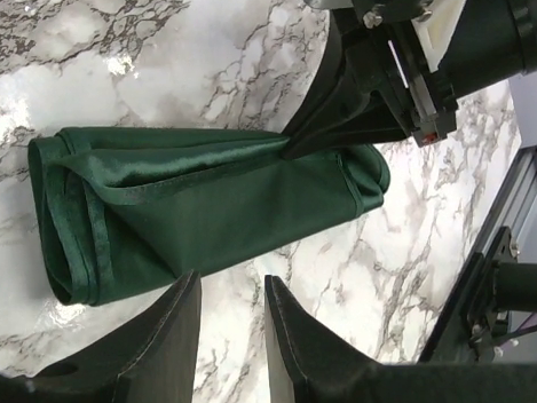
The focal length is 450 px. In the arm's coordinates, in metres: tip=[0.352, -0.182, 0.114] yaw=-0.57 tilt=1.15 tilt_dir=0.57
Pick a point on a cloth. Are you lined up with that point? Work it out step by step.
Cloth: pixel (140, 206)
Spot straight below the gripper: (127, 283)
Gap right in the image ≈ 0.000 m
Gap up in the image ≈ 0.033 m
Image right, in the arm's axes = (cos(yaw), sin(yaw)) = (cos(-0.57), sin(-0.57)) = (0.842, -0.540)
Image up, in the arm's axes = (-sin(yaw), cos(yaw)) = (0.540, 0.842)
Move = gap right × image right + gap up × image up = 0.000 × (0.842, -0.540) + 0.033 × (0.540, 0.842) = (0.018, 0.028) m
Goal = tip + move = (0.352, -0.182) + (0.018, 0.028) = (0.370, -0.154) m
Length of the move = √(0.018² + 0.028²) = 0.033 m
Lined up (within 0.02 m)? 0.033 ≥ 0.02, so no
